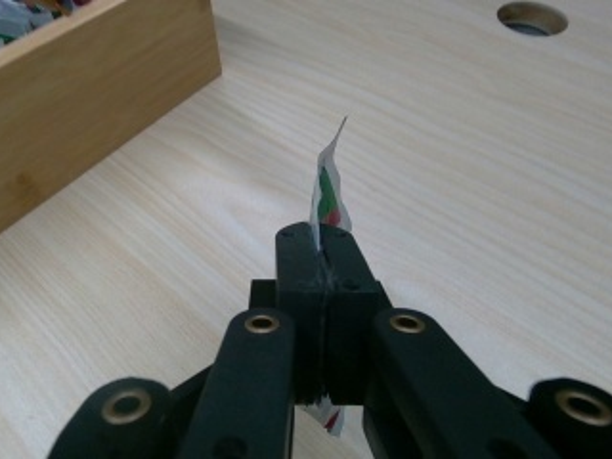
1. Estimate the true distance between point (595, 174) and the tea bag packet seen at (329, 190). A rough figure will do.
189 mm.
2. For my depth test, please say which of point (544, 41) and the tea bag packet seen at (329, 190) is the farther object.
Point (544, 41).
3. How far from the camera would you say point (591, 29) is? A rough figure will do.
323 mm.
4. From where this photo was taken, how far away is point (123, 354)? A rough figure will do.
174 mm.
